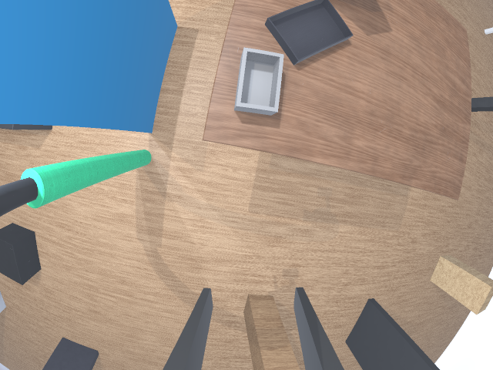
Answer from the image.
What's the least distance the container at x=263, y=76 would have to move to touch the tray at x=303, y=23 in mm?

28 millimetres

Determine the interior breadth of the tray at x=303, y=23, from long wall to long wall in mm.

96 millimetres

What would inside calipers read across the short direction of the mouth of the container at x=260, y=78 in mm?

54 millimetres

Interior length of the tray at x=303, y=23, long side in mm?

144 millimetres

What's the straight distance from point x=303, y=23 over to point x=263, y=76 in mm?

154 millimetres

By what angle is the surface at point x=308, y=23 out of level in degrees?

0 deg

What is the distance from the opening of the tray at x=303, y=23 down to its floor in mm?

25 millimetres

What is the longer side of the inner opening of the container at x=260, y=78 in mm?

89 millimetres

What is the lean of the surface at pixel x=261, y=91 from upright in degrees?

90 deg

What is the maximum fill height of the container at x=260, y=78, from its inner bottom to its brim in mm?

44 millimetres

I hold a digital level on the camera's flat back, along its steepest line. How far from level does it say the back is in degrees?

13 deg

